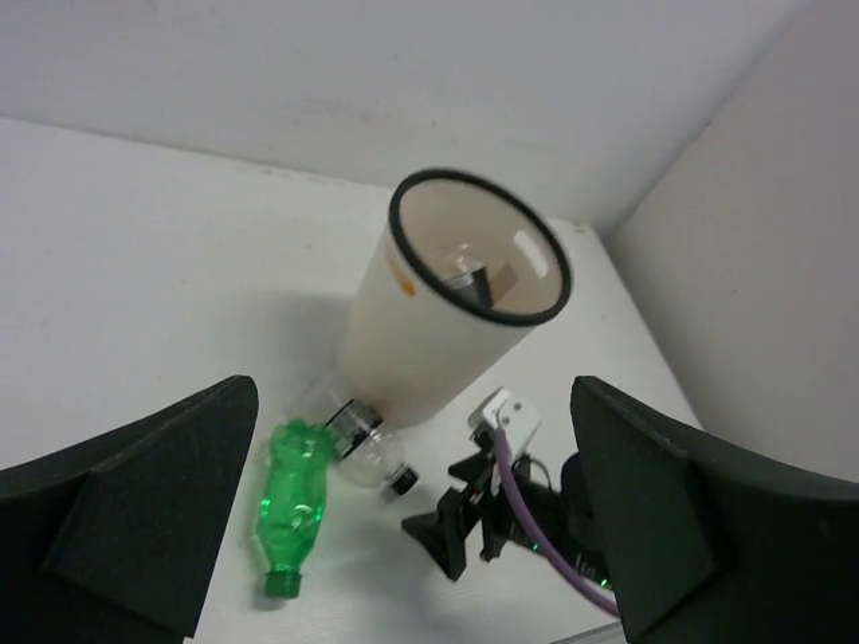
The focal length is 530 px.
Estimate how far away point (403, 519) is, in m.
0.515
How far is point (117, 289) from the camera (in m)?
0.568
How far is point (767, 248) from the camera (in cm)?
83.7
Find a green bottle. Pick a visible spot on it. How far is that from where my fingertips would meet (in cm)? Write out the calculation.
Where the fingertips would meet: at (412, 387), depth ~ 14.9 cm
Green bottle: at (293, 499), depth ~ 47.5 cm
Ahead = object depth - fingertip depth = 47.5 - 14.9 = 32.6 cm
Right of the fingertips ~ -12.1 cm
Down from the fingertips ~ 13.9 cm
Distance = sqrt(ahead**2 + right**2 + down**2) = sqrt(32.6**2 + (-12.1)**2 + 13.9**2) = 37.4 cm
